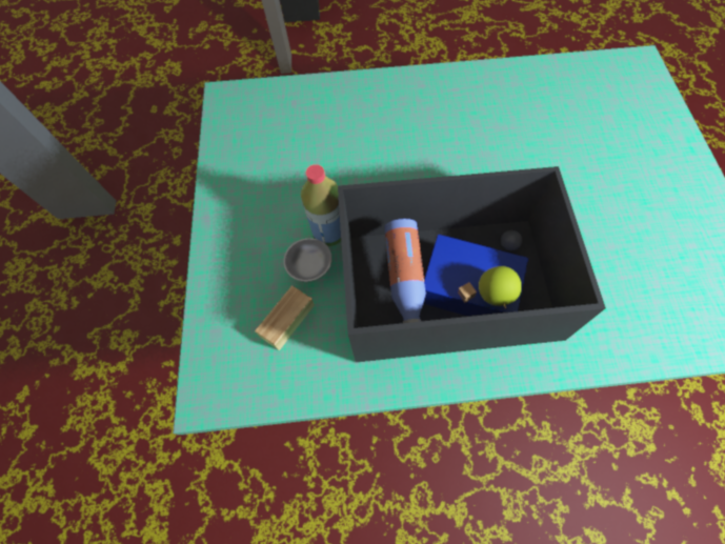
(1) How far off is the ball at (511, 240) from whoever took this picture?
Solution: Approximately 852 millimetres.
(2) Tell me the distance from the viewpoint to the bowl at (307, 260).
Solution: The camera is 897 millimetres from the bowl at (307, 260).
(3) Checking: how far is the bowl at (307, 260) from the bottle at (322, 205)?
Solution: ~150 millimetres
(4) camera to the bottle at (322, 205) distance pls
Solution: About 784 millimetres from the camera.
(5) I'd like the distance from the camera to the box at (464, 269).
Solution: Somewhere near 799 millimetres.
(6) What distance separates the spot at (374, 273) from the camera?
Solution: The camera is 879 millimetres from the spot at (374, 273).
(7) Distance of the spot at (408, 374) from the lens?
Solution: I'd say 799 millimetres.
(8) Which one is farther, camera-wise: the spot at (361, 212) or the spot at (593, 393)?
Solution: The spot at (593, 393) is further.
